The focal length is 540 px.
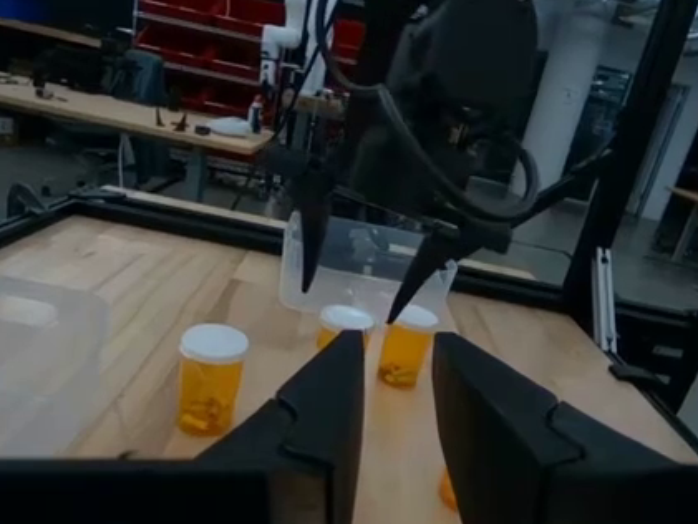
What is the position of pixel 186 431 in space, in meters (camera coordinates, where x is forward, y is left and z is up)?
(0.377, 0.114, -0.120)

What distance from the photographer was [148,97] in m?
2.594

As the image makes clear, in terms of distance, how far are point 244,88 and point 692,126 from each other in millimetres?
4128

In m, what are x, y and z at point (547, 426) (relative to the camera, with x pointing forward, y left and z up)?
(0.066, -0.025, -0.021)

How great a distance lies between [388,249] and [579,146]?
488.1cm

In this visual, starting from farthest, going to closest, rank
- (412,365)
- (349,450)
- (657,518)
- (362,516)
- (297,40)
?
(297,40), (412,365), (362,516), (349,450), (657,518)

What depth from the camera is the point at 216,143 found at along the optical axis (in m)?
1.913

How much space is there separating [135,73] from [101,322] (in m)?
2.581

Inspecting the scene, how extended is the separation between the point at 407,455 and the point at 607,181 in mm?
514

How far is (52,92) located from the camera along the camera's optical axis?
2.228 metres

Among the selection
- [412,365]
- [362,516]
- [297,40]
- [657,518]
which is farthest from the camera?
[297,40]

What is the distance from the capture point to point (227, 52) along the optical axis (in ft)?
11.011

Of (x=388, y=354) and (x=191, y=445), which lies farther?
(x=388, y=354)

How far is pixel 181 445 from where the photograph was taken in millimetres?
365

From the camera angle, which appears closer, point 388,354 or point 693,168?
point 388,354

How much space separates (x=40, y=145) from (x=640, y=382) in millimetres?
4236

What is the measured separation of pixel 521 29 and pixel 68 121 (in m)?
1.998

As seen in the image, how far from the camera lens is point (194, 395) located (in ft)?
1.191

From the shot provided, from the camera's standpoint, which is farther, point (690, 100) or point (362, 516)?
point (690, 100)

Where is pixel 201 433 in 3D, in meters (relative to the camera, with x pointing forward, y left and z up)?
(0.375, 0.103, -0.120)

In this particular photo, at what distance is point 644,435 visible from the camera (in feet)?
1.602

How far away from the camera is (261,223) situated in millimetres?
805

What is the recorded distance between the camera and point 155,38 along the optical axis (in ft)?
11.125
